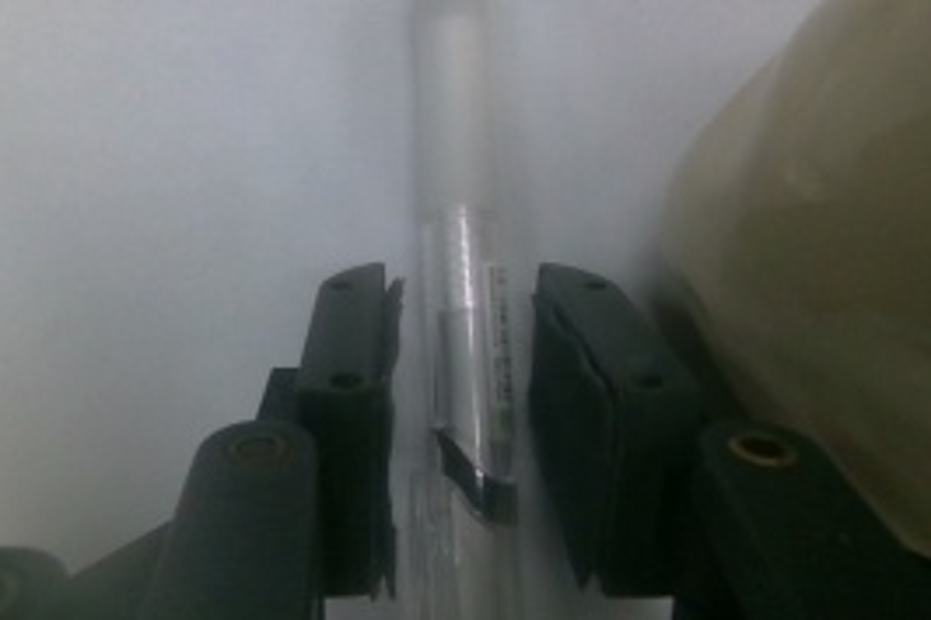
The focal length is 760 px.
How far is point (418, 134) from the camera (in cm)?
11.9
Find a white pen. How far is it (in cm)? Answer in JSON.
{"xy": [463, 488], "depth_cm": 9.2}
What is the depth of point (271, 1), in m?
0.124
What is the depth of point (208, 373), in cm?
11.1
